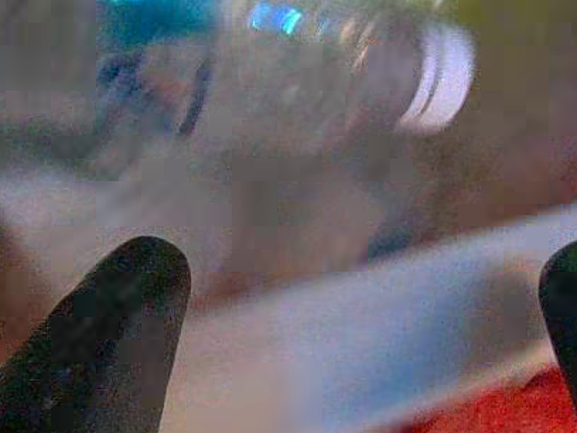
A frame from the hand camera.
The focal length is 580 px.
Of the point at (391,411) and the point at (98,307), the one with the larger depth is the point at (391,411).
The camera sees the point at (366,299) at a depth of 4.5 in.
The distance separating the point at (391,411) and the point at (366,299) is roughly 0.9 in.
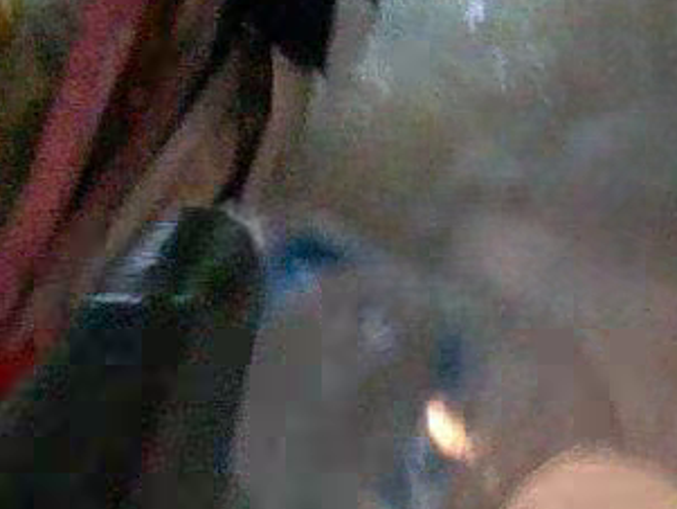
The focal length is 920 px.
Of the point at (43,145) and the point at (68,386), the one with the larger depth is the point at (43,145).
The camera sees the point at (39,253) at a depth of 12.4 in.
The distance separating the point at (39,253) and the point at (68,386) is roughly 10.1 in.
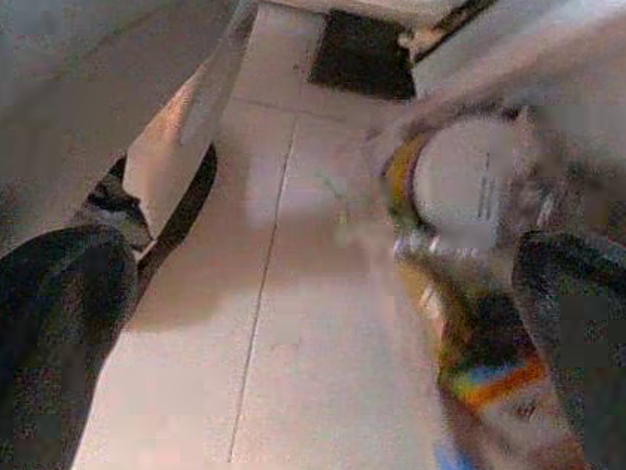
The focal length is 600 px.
Of the point at (421,338) and the point at (30,244), the one with the larger depth is the point at (421,338).
The camera sees the point at (576,195) at a depth of 13.4 in.
The distance separating the point at (576,195) and the point at (266,177) is roughly 12.6 in.
